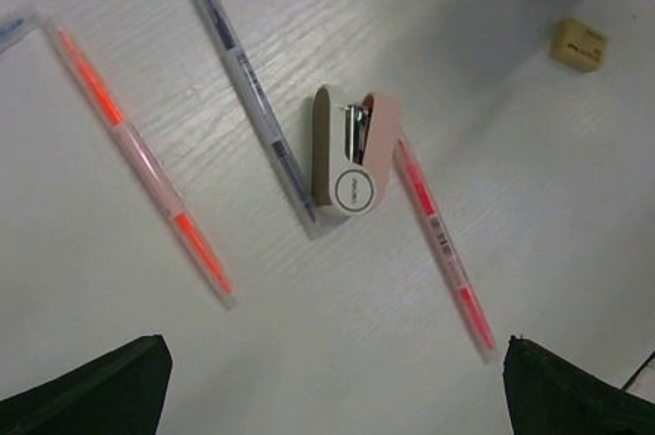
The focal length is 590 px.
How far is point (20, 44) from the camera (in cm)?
25.3
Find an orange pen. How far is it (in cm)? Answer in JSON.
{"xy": [122, 129], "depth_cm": 27.0}
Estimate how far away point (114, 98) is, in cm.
26.9
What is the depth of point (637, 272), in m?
0.41
